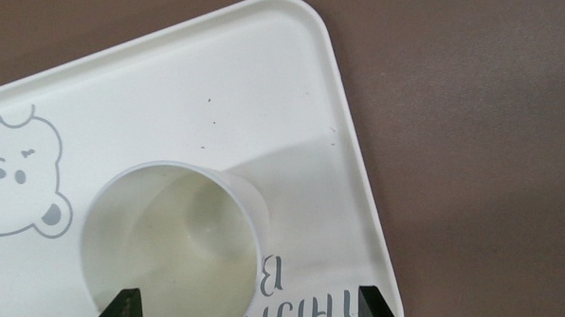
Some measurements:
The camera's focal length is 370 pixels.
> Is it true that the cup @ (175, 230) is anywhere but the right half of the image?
Yes.
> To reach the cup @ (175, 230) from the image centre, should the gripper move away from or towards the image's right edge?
Away from.
